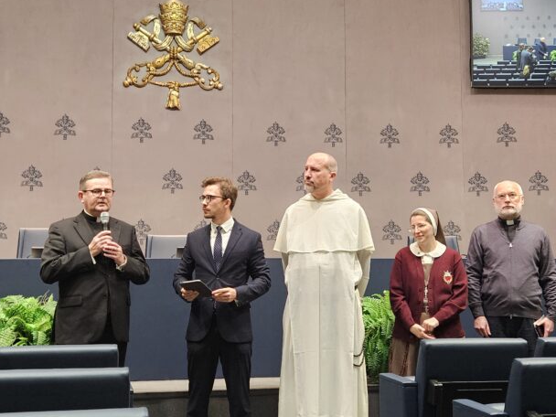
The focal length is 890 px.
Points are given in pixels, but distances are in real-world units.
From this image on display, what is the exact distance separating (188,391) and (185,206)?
3703mm

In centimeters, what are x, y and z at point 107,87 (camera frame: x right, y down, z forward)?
(-169, -120, 872)

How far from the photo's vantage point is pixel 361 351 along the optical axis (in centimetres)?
529

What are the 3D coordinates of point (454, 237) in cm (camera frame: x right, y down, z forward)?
(162, 26, 817)

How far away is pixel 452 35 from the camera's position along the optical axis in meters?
9.23

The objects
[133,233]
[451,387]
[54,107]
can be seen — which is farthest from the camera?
[54,107]

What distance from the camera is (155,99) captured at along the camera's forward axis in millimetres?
8827

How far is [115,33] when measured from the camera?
28.8 ft

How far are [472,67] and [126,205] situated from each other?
3794 millimetres

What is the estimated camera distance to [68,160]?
8566mm

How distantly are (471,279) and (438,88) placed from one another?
13.5 feet

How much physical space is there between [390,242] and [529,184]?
1.59 m

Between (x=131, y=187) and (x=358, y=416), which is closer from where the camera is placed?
(x=358, y=416)

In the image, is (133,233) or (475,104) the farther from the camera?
(475,104)

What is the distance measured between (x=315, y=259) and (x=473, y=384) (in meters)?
1.73

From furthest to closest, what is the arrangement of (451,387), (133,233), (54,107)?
(54,107) > (133,233) > (451,387)

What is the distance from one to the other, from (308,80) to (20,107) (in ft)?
9.41

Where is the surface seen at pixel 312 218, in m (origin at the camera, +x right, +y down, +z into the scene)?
(0.21, 0.06, 5.35)

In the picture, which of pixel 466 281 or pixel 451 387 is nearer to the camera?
pixel 451 387

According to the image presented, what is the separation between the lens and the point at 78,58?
28.5 feet

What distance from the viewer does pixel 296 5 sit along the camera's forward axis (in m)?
9.09

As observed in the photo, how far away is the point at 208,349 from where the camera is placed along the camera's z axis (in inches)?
200

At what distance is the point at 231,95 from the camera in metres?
8.96
